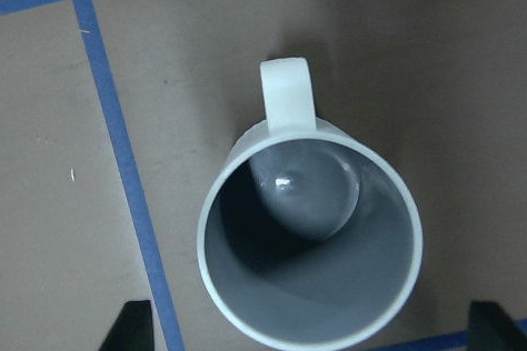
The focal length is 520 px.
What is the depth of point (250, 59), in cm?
26.9
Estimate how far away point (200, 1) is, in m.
0.263
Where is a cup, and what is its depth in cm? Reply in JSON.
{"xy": [309, 236], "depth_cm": 28.4}
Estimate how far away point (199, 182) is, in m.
0.282
